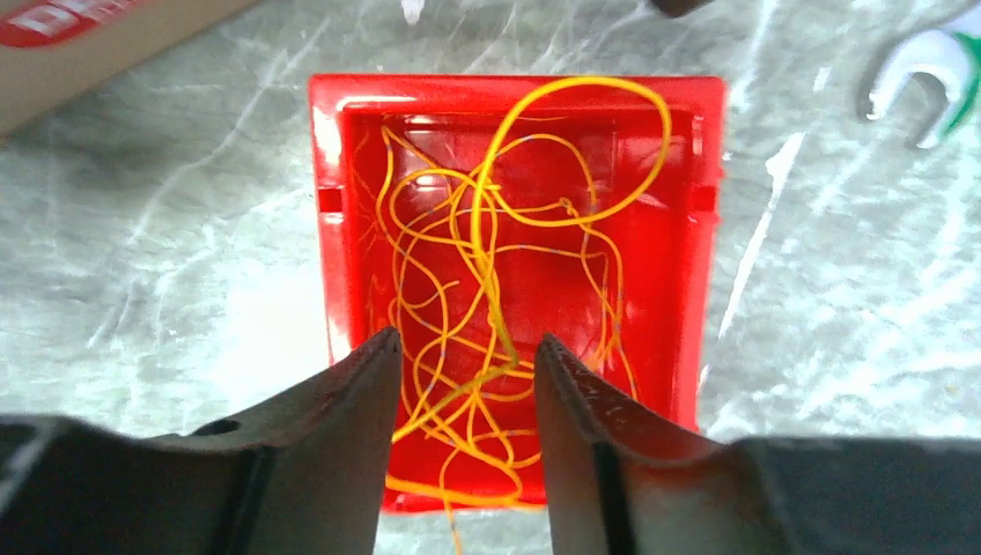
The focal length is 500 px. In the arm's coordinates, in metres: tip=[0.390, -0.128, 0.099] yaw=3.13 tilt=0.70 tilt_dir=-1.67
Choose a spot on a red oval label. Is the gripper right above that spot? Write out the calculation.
Red oval label: pixel (49, 22)
Spot straight below the gripper: (462, 286)
Error right in the image ≈ -0.119 m
Error up in the image ≈ 0.089 m
Image right, in the arm's axes = (cos(yaw), sin(yaw)) = (cos(3.13), sin(3.13)) = (-1.000, 0.012)
Image up, in the arm's axes = (-sin(yaw), cos(yaw)) = (-0.012, -1.000)
Move = error right * image right + error up * image up = -0.119 * (-1.000, 0.012) + 0.089 * (-0.012, -1.000) = (0.118, -0.090) m
Goal = tip + move = (0.390, -0.128) + (0.118, -0.090) = (0.508, -0.218) m
Length of the move = sqrt(0.118^2 + (-0.090)^2) = 0.148 m
Lined up (within 0.02 m)? 0.148 >= 0.02, so no
